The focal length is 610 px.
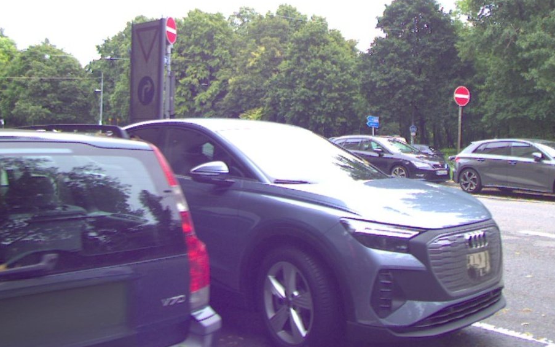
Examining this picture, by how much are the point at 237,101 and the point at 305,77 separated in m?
11.1

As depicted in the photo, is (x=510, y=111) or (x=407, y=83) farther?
(x=407, y=83)

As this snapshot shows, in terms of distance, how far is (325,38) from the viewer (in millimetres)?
65961

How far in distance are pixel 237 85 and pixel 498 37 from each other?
3354 centimetres

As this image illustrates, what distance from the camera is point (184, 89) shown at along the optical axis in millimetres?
78620

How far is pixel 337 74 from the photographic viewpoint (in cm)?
6289

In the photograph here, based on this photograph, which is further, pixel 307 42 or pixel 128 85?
pixel 307 42

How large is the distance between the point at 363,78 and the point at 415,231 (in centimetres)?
5315

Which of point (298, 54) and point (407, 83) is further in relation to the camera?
point (298, 54)

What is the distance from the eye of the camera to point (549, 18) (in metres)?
44.1

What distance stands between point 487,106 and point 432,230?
4964 centimetres

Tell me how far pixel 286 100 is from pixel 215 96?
15.0 m

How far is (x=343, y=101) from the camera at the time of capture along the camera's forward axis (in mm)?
64784

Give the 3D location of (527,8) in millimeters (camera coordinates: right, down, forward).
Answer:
(19524, -12504, 48739)

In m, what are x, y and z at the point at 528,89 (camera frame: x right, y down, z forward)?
(19.62, -6.40, 49.14)

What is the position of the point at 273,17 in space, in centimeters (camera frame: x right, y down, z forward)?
(-55, -1854, 7375)

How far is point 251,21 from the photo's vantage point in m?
77.5

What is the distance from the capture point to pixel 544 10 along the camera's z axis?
4945cm

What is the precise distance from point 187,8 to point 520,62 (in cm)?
4421

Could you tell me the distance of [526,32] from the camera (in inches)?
1782

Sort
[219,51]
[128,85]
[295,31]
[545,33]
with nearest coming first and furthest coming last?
[128,85] → [545,33] → [295,31] → [219,51]

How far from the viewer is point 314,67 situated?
2471 inches

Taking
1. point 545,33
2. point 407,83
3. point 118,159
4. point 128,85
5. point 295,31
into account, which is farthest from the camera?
point 295,31
